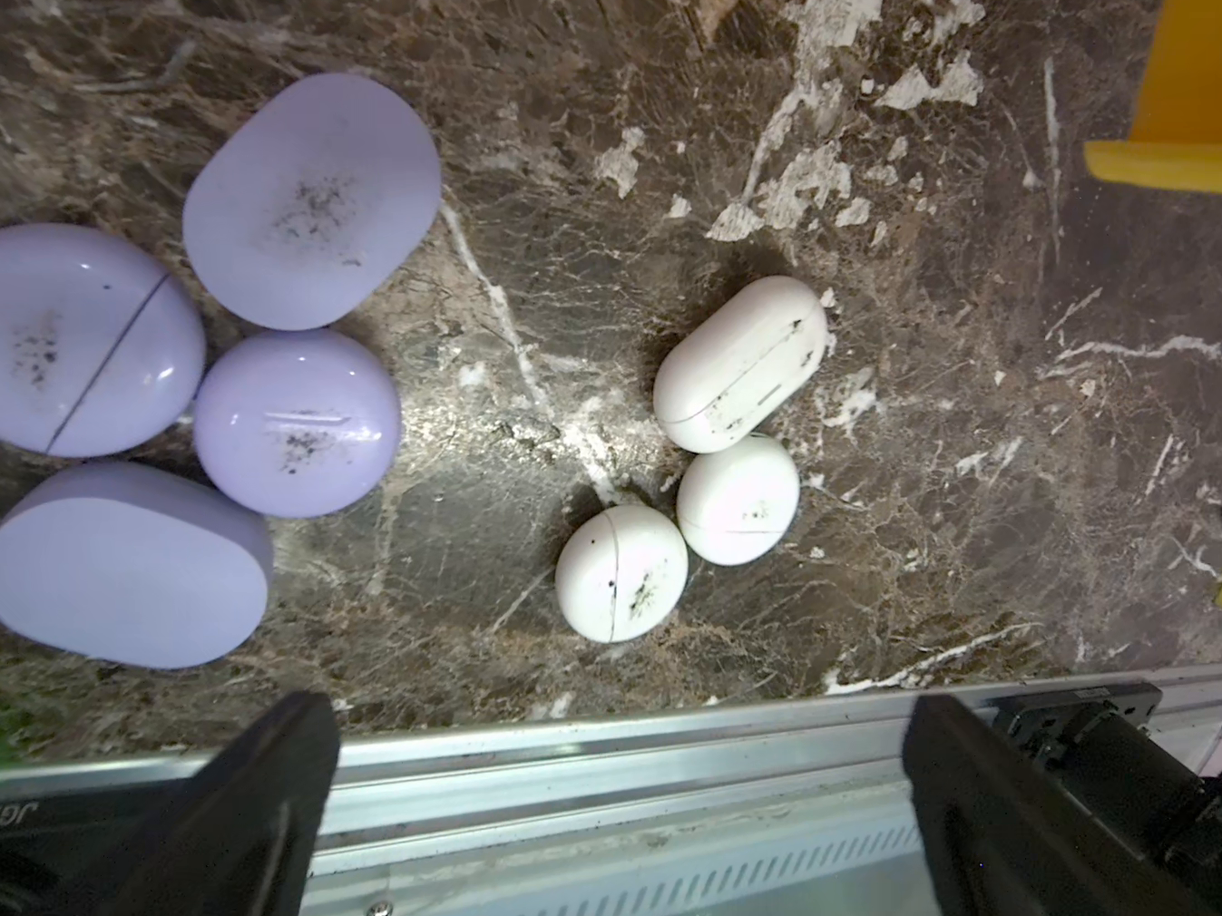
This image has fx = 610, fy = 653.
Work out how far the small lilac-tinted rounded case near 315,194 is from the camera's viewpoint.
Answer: 132 millimeters.
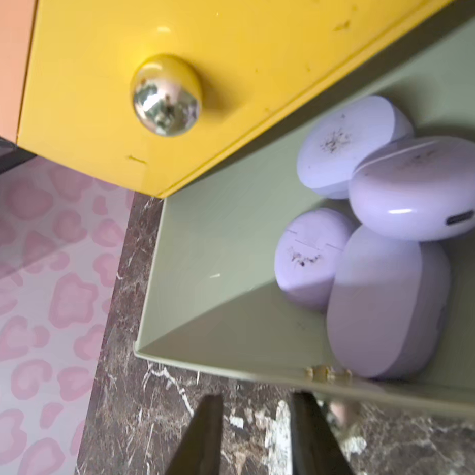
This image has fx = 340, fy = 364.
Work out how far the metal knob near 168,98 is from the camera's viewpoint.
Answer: 98 millimeters.
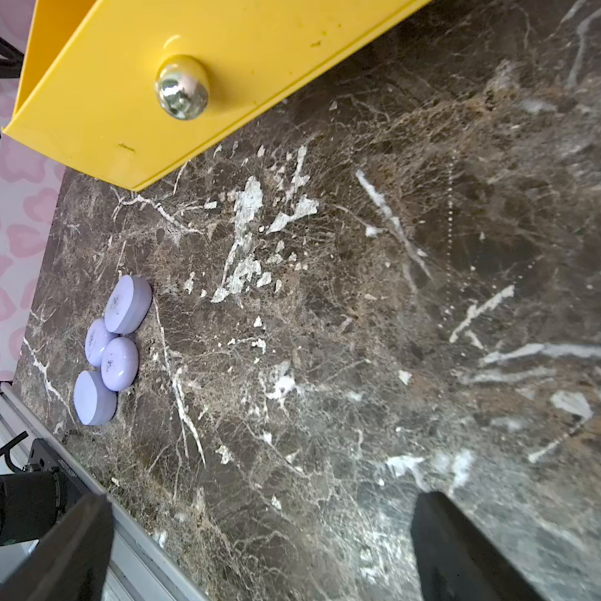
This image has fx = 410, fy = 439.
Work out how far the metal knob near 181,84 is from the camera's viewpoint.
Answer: 160 millimeters.
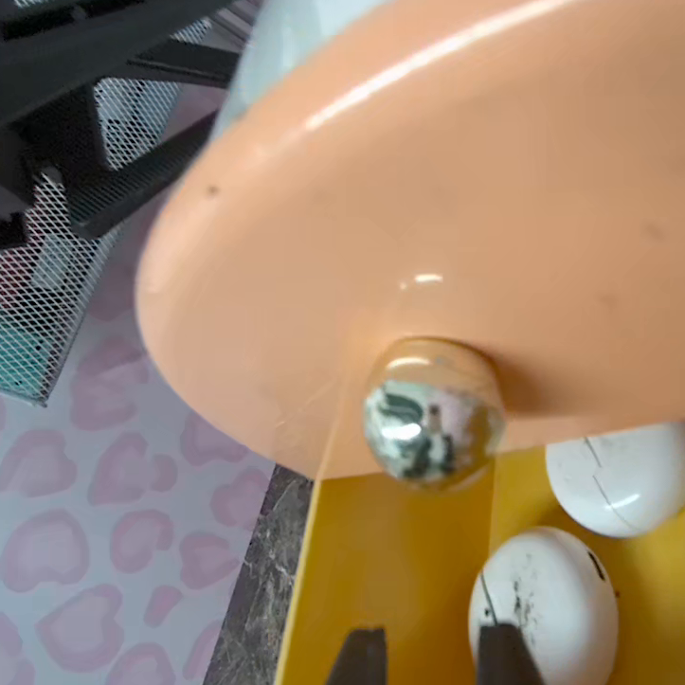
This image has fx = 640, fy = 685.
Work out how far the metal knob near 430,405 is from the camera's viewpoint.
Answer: 88 millimeters.
